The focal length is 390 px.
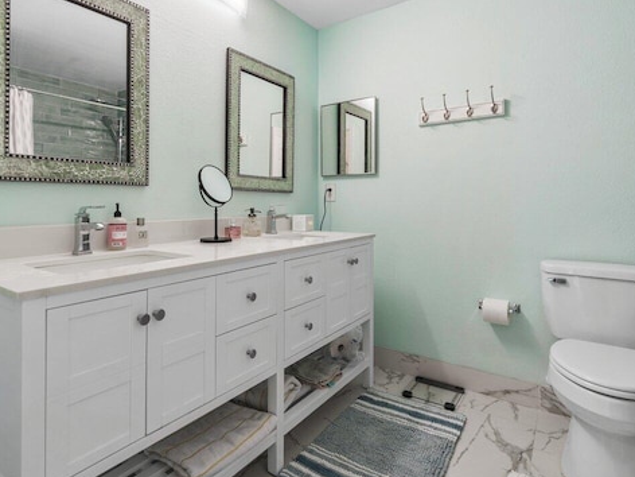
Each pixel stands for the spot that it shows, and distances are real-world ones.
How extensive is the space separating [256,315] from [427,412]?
1.16 metres

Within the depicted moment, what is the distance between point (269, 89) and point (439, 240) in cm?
135

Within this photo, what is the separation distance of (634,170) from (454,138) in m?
0.80

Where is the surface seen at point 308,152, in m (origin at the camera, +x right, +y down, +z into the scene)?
(-0.07, -0.60, 2.73)

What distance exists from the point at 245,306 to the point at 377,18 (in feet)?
6.87

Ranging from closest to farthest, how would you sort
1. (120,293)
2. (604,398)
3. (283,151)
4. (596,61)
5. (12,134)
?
1. (120,293)
2. (12,134)
3. (604,398)
4. (596,61)
5. (283,151)

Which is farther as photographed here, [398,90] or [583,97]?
[398,90]

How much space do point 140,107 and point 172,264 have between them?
0.81 metres

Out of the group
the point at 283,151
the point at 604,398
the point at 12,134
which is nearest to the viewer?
the point at 12,134

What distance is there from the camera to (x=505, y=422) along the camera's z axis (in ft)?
6.73

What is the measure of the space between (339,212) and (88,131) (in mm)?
1714

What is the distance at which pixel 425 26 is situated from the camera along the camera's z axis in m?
2.35

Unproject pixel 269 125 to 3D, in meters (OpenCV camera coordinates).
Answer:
(-0.29, -0.68, 2.31)

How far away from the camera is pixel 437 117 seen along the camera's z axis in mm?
2333

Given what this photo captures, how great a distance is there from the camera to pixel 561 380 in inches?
62.8

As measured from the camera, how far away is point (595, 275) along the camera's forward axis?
1.83 m

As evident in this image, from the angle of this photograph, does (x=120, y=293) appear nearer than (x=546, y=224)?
Yes

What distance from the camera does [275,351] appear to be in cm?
153

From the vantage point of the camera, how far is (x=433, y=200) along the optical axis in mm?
2404

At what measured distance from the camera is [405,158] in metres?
2.48

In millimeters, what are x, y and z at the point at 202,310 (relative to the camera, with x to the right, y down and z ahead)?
(-358, 220, 1193)

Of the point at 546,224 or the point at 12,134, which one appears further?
the point at 546,224

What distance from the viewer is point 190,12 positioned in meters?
1.75
